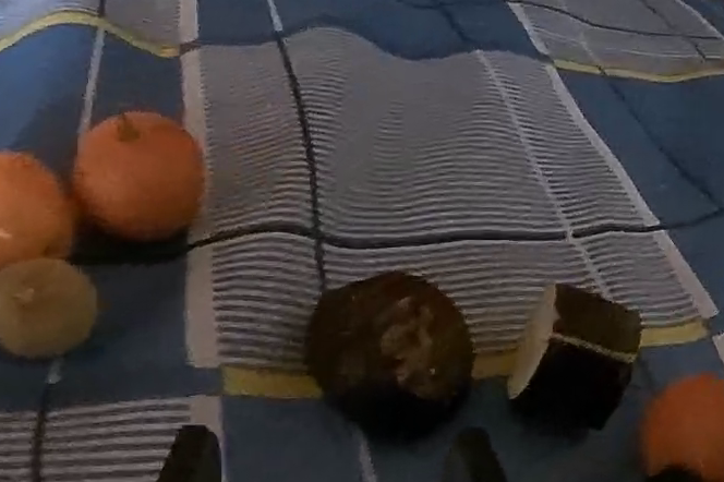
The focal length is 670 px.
Reading this image like a line of Arabic text, which would you reach first, the small greenish fruit @ [38, 310] or the dark round fruit @ [390, 353]?
Answer:
the dark round fruit
The arm must reach the small greenish fruit @ [38, 310], starting from the dark round fruit @ [390, 353]; which direction across the image is that, left or right?
Answer:
left
